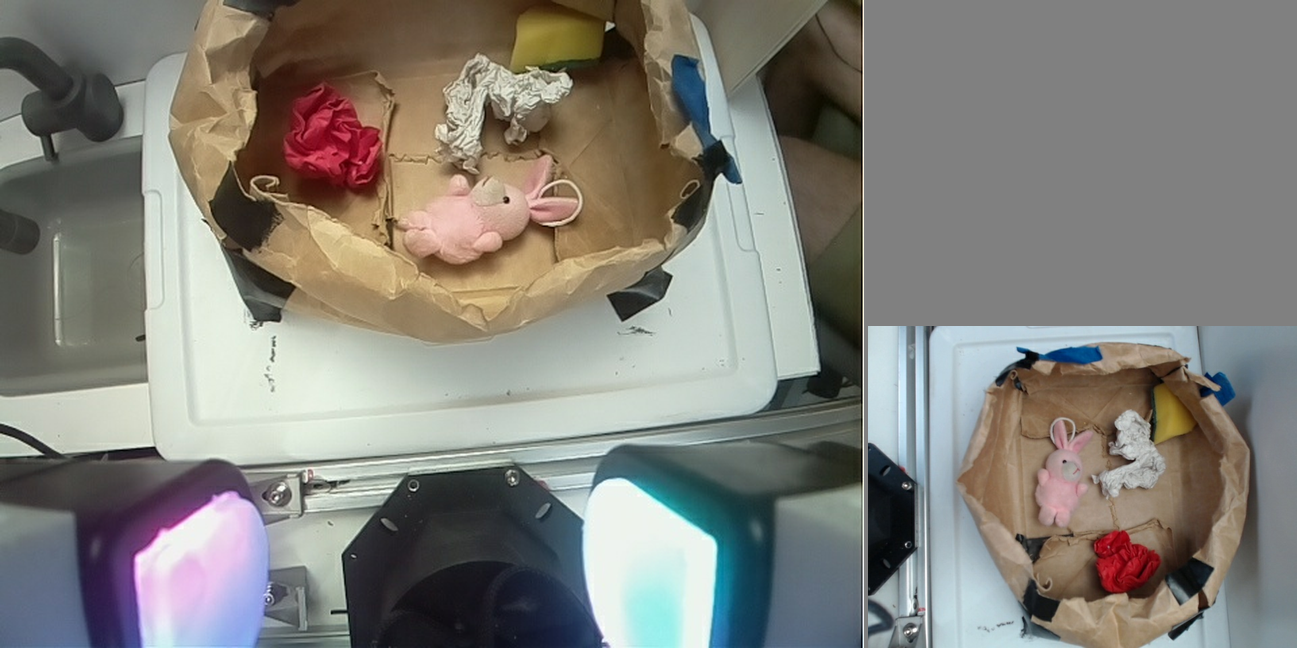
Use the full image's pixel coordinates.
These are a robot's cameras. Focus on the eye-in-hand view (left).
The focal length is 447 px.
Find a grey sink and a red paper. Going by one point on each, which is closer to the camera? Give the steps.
Grey sink: at (68, 291), depth ≈ 34.3 cm
Red paper: at (333, 136), depth ≈ 26.5 cm
Compare the depths: 26.5 < 34.3
Answer: red paper
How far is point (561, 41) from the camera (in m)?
0.263
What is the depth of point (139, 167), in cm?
33.2
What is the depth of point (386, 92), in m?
0.292
